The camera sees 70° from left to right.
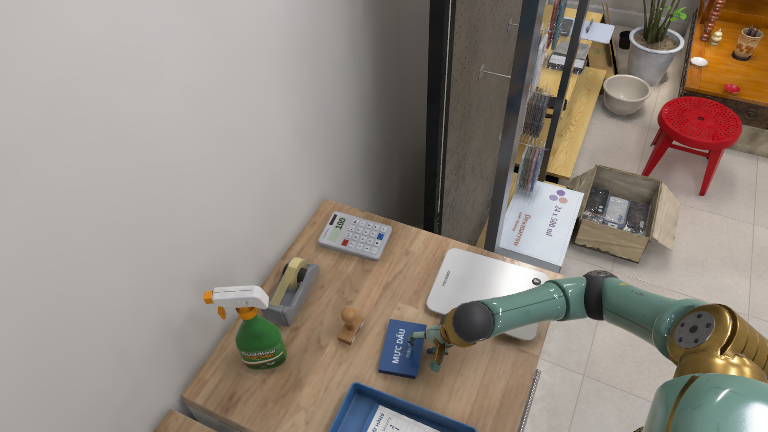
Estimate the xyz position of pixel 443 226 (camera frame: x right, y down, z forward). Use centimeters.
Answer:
(16.3, 2.9, 150.9)

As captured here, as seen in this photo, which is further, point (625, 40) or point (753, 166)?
point (625, 40)

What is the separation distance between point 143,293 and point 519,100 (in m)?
0.75

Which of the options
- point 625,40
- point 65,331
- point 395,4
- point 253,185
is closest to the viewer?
point 65,331

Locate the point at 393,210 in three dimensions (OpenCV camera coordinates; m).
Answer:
(0.033, -0.019, 1.893)

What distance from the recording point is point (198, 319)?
1.00 meters

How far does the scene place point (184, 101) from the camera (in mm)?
802

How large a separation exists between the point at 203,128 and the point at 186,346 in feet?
1.31

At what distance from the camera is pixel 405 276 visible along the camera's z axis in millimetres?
1175

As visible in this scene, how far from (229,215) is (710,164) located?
2.19 metres

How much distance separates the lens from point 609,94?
281.7 cm

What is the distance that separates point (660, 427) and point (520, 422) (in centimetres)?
49.2

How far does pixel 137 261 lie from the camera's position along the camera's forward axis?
81.0cm

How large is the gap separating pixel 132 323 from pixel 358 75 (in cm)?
76.3

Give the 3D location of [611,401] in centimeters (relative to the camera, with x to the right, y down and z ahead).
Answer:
(76.9, 62.7, 186.4)

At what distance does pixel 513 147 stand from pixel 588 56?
7.446 feet

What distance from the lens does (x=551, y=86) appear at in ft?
7.72

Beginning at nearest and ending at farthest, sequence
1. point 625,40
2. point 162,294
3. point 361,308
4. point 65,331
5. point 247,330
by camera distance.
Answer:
point 65,331 → point 162,294 → point 247,330 → point 361,308 → point 625,40

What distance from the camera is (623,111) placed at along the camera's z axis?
9.345 feet

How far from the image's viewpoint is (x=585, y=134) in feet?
9.20

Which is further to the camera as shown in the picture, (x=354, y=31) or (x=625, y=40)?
(x=625, y=40)

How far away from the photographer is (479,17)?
47.55 inches
